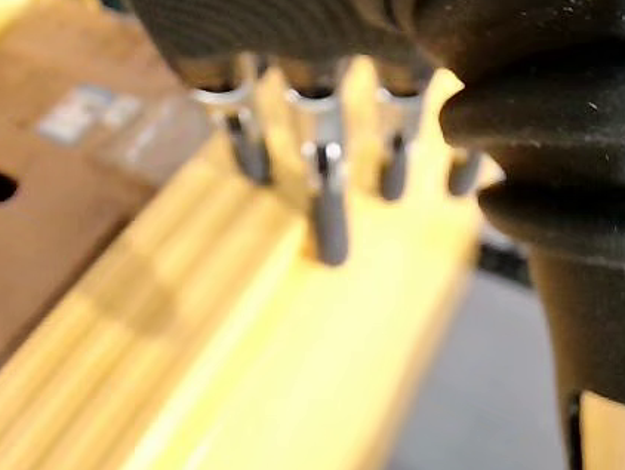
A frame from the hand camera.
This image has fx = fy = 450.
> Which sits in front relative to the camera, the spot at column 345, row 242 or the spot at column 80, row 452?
spot at column 80, row 452
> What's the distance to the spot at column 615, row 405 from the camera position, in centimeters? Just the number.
6.7
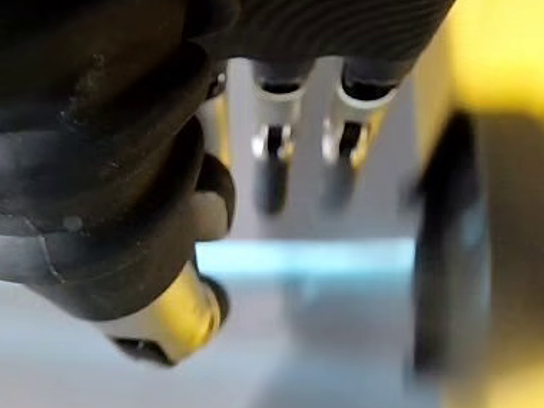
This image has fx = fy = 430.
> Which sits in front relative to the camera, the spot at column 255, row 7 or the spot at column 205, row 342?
spot at column 255, row 7
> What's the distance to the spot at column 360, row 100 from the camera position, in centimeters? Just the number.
15.3
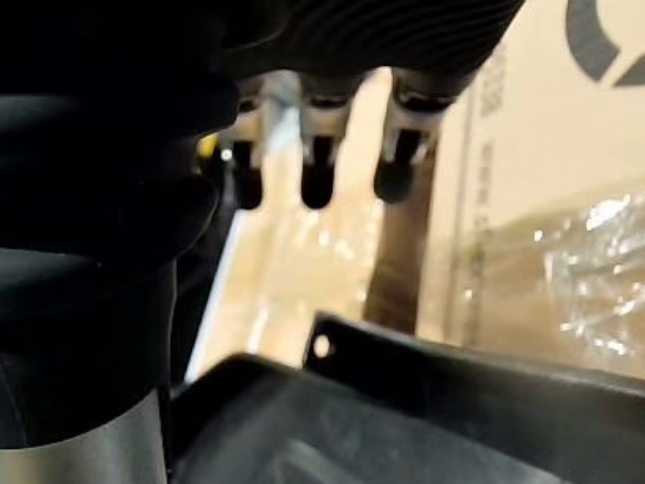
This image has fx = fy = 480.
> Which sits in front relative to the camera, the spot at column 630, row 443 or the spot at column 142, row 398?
spot at column 142, row 398
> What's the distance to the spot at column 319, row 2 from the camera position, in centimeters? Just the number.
8.3
